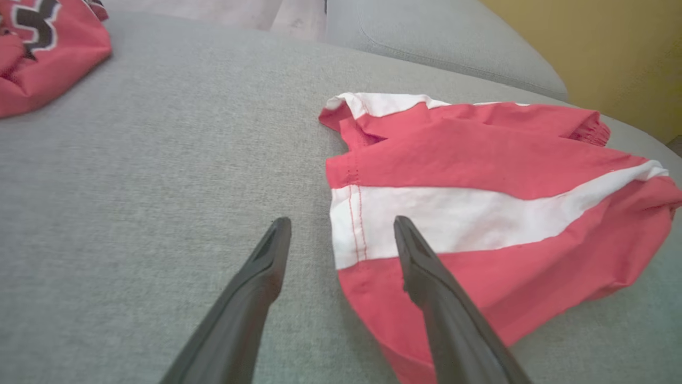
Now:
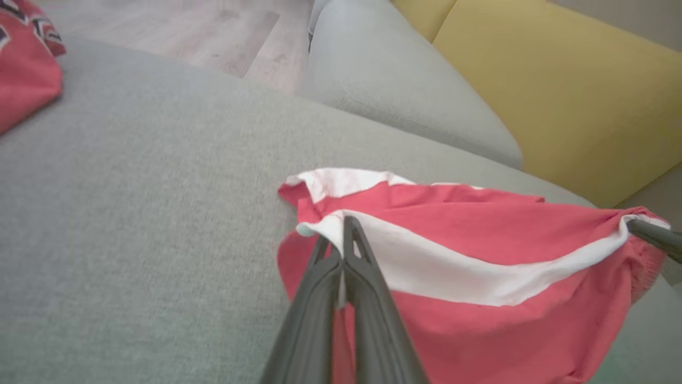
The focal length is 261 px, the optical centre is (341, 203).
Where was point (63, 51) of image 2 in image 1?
[106, 16]
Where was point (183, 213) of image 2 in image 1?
[236, 139]
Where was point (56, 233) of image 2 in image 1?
[132, 159]
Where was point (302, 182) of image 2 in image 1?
[342, 102]
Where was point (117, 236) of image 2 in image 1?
[184, 158]
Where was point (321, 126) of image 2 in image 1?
[351, 63]
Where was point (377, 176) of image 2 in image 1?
[414, 98]
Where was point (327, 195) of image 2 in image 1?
[367, 113]
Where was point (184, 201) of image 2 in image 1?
[235, 130]
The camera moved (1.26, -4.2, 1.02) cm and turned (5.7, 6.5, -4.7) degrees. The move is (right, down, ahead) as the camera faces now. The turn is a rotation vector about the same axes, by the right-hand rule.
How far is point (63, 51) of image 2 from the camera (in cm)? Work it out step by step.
Same point in image 1: (106, 16)
Lens distortion: too large to triangulate
Estimated depth ≈ 23.2 cm
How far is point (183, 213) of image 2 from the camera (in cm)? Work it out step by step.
Same point in image 1: (236, 139)
Lens distortion: small
With the camera's turn undone = (236, 139) rotated by (-5.7, -6.5, 4.7) degrees = (207, 154)
Shift in y = 154 − 213 = -59 px
Pixels from centre = 154 − 203 = -49 px
Depth = (focal length × move down − pixels from centre × move ahead) ÷ shift = (261 × (-4.2) − (-49) × 1.02) ÷ (-59) = (-1096.2 − (-49.98)) ÷ (-59) = -1046.22 ÷ (-59) = 17.7 cm
